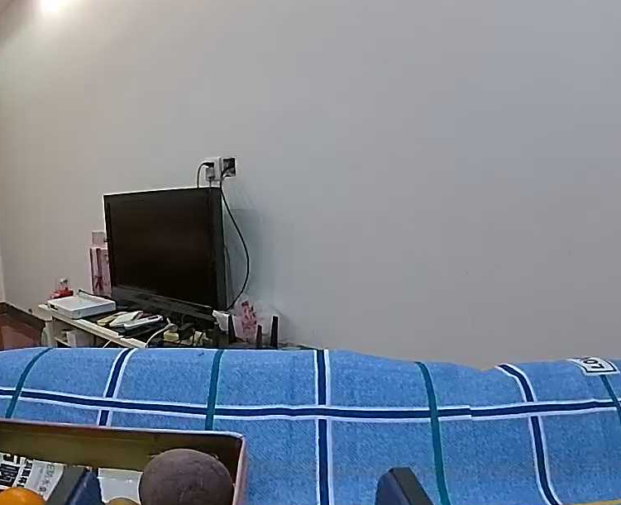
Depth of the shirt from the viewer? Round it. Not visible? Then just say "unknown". unknown
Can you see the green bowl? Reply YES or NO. NO.
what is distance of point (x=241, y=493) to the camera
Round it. 9 inches.
